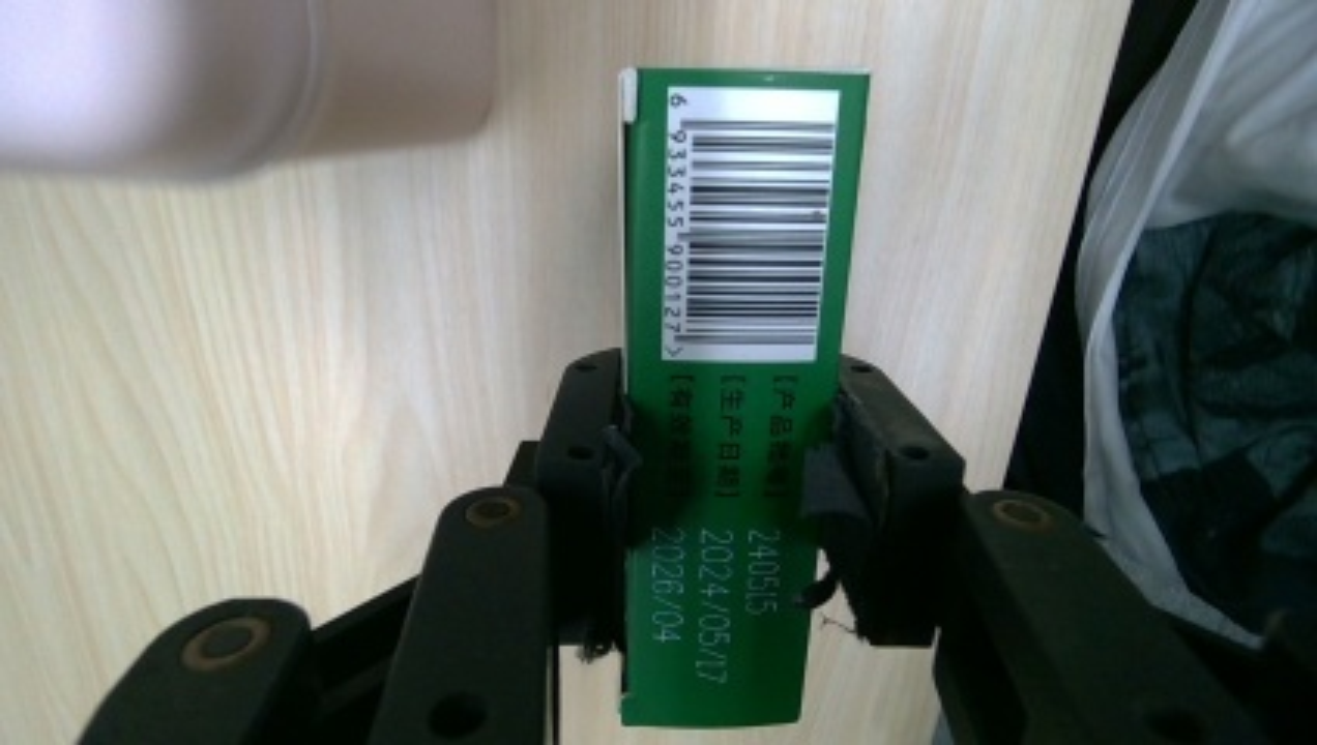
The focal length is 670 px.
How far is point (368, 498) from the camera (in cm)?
28.3
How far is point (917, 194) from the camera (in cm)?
22.7
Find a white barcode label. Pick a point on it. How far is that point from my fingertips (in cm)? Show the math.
Where the fingertips would meet: at (719, 411), depth ≈ 11.2 cm
White barcode label: at (753, 135), depth ≈ 8.1 cm
Forward = object depth − fingertip depth = 8.1 − 11.2 = -3.1 cm
Right of the fingertips ≈ 0.1 cm
Down from the fingertips ≈ -3.5 cm
Distance = √(forward² + right² + down²) = √((-3.1)² + 0.1² + (-3.5)²) = 4.7 cm
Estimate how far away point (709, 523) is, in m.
0.096
